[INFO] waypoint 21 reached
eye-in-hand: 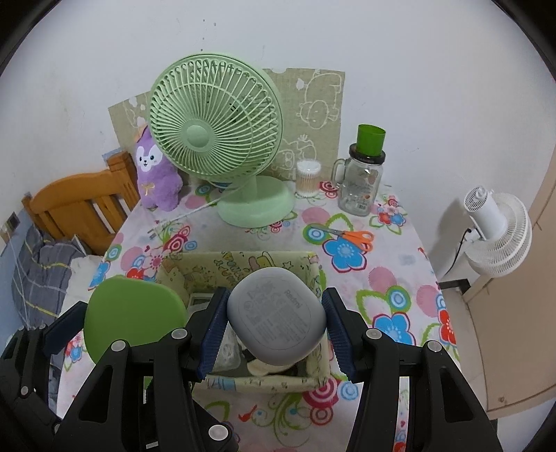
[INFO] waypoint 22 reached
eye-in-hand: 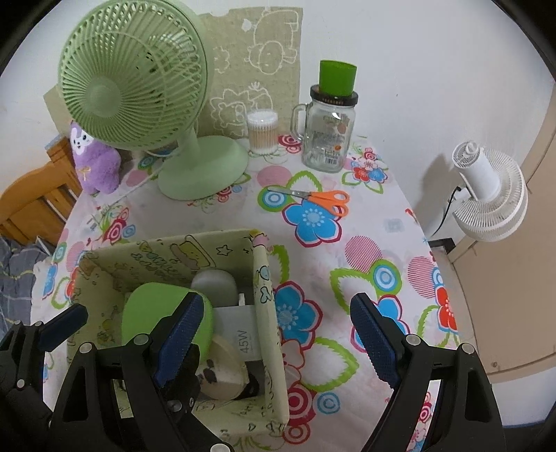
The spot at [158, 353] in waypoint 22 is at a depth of 6.4 cm.
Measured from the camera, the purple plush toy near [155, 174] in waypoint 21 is 41.9 cm away.
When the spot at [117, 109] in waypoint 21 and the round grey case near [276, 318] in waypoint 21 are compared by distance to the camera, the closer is the round grey case near [276, 318] in waypoint 21.
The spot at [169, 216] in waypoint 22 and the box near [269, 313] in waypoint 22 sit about 25.1 cm from each other.
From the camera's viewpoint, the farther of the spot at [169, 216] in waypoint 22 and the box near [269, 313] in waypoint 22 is the spot at [169, 216] in waypoint 22.
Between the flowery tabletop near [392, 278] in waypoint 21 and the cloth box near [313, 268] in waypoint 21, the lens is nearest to the cloth box.
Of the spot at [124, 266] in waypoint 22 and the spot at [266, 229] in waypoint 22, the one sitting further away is the spot at [266, 229] in waypoint 22.
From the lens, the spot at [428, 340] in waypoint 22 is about 19.5 cm away.
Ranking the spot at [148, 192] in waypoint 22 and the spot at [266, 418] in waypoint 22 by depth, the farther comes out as the spot at [148, 192] in waypoint 22.
